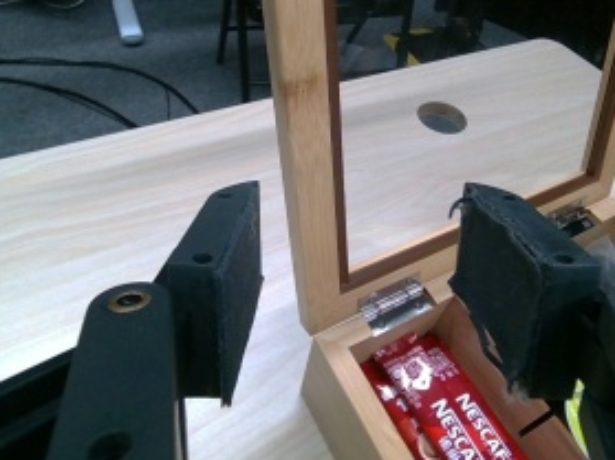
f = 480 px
If the camera rolled a half turn around its lens axis, which side of the image would the lid be on, left or right?
Options: right | left
=> left
If you subtract the horizontal image position of the hinge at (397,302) from that of the lid, measured from the left edge, is the result positive?
Options: yes | no
=> yes
